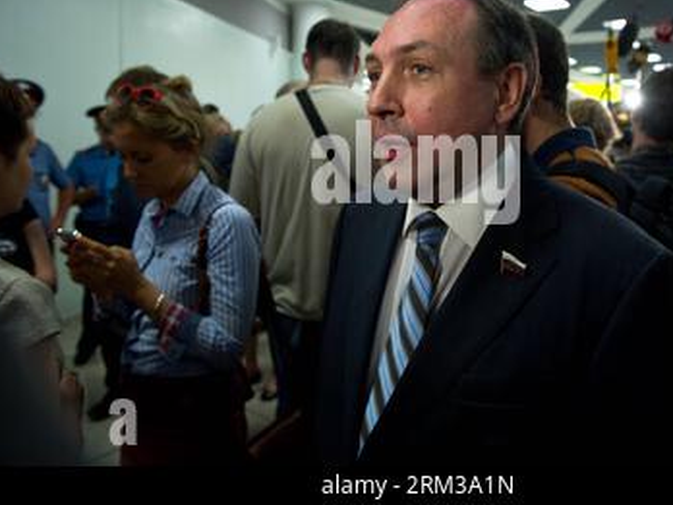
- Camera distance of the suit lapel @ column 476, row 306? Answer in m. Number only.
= 0.740
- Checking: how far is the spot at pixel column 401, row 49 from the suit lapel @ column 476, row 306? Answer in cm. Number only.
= 34.1
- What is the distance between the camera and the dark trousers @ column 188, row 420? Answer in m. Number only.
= 1.043
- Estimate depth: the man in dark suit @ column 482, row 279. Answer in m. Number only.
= 0.752
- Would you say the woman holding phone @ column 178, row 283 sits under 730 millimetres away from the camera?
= no
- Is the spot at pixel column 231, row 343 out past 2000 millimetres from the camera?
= no
